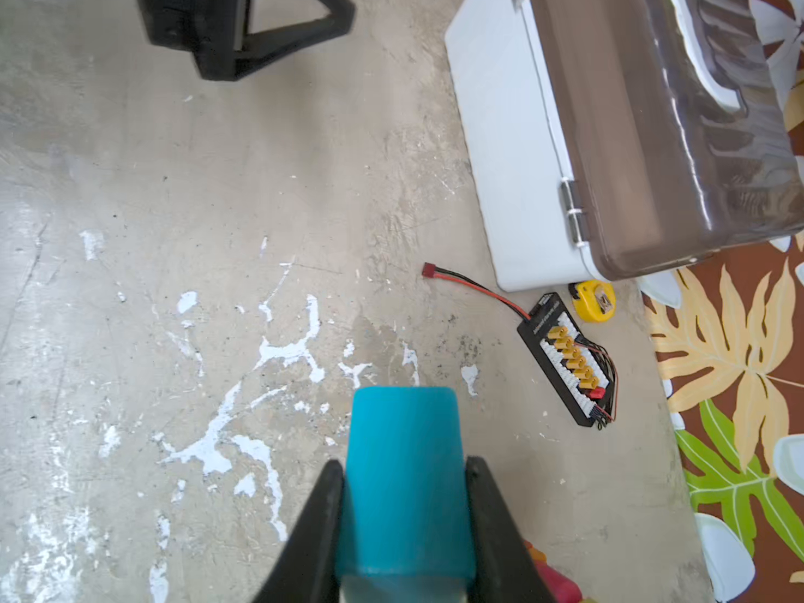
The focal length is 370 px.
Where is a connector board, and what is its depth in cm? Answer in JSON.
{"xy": [549, 333], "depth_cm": 43.0}
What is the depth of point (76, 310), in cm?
26.1
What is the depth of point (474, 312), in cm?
40.7
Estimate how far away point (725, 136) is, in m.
0.260
